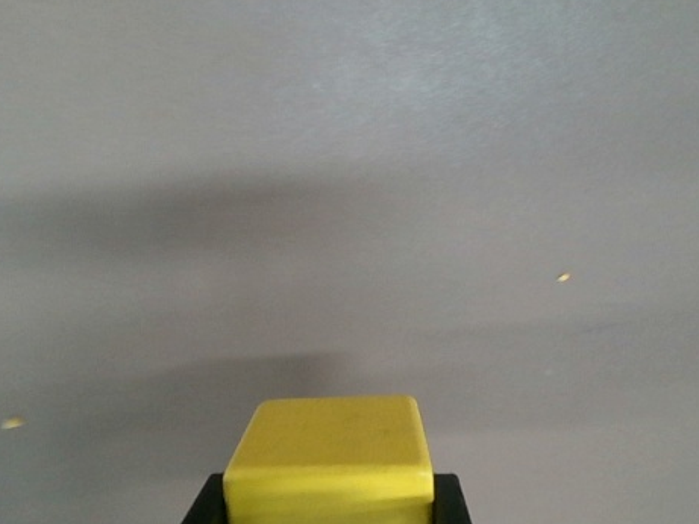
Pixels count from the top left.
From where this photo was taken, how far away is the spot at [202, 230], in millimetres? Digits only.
240

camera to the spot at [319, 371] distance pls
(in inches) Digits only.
10.0

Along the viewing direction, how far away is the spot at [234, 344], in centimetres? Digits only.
25.0

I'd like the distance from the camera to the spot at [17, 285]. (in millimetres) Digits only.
243

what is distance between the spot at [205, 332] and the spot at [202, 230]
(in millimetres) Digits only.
43

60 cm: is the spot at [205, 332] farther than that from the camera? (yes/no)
No

